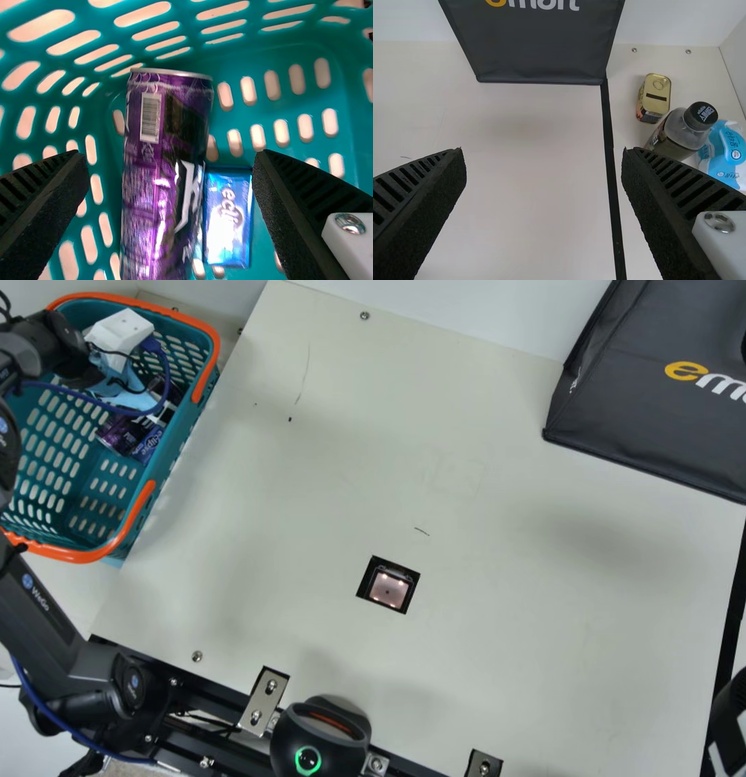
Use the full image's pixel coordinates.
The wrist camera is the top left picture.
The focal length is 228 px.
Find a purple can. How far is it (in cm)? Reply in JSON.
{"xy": [157, 175], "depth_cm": 13.5}
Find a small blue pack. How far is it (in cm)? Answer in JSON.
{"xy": [227, 215], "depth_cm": 16.8}
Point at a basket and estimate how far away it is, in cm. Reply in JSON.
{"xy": [291, 52], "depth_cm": 16.3}
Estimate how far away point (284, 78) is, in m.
0.168
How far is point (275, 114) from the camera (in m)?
0.173
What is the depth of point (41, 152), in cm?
13.7
